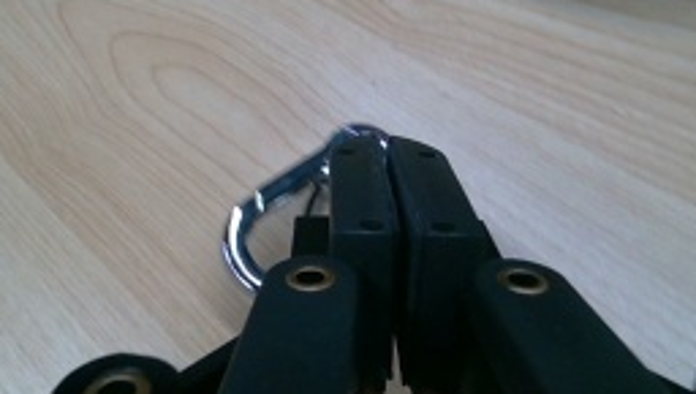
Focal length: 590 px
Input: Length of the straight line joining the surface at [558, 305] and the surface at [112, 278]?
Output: 0.101 m.
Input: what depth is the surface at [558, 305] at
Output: 0.068 m.
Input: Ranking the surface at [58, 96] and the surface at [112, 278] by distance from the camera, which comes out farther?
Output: The surface at [58, 96].
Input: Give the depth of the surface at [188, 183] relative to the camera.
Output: 0.144 m.
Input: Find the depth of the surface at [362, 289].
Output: 0.077 m.
